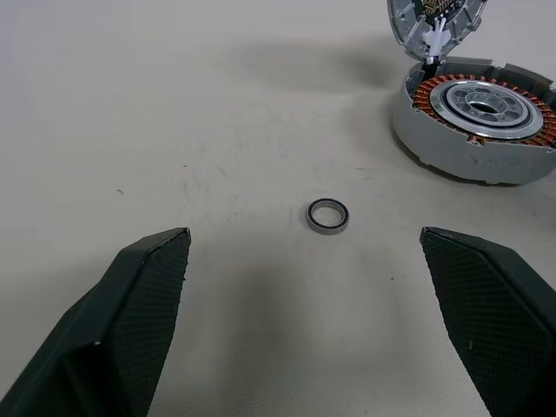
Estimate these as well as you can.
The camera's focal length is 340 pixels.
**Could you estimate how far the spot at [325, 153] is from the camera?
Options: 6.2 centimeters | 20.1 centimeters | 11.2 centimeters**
20.1 centimeters

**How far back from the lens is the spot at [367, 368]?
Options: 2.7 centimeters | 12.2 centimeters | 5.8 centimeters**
12.2 centimeters

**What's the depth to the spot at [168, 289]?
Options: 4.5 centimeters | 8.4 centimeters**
8.4 centimeters

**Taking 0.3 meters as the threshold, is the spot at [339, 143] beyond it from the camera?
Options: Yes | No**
No

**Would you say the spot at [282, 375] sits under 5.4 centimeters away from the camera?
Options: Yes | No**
No

